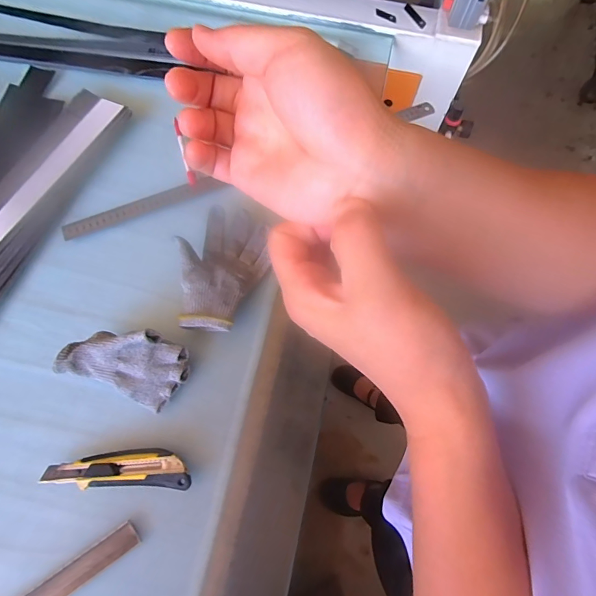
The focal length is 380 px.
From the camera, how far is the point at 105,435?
0.47 metres

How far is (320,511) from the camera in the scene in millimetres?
1166

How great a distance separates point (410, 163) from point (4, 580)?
0.60 meters

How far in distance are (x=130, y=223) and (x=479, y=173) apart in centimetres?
51.9

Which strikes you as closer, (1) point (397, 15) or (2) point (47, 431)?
(2) point (47, 431)

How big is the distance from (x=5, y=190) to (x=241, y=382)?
18.78 inches

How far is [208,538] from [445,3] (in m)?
0.95

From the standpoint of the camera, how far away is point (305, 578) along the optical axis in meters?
1.01

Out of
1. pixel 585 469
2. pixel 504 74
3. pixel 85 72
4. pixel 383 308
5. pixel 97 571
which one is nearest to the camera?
pixel 383 308

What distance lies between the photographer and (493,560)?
179 mm

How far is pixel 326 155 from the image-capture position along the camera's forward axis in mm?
166

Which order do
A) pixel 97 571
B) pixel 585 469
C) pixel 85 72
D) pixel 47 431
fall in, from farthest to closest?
pixel 85 72 → pixel 47 431 → pixel 97 571 → pixel 585 469

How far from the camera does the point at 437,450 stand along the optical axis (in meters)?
0.17

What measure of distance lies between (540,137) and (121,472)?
6.703 ft

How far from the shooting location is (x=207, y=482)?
0.46 metres

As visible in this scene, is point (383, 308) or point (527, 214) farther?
point (527, 214)

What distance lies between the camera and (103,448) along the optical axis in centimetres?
46.7

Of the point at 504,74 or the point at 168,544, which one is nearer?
the point at 168,544

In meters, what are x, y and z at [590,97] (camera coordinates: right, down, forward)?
(1.330, -0.914, 1.739)

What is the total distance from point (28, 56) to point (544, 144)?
1.92 m

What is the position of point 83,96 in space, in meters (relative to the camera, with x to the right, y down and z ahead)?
(-0.364, -0.342, 0.648)

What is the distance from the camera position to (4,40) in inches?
28.26

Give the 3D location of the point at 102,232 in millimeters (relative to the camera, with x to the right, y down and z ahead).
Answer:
(-295, -99, 576)
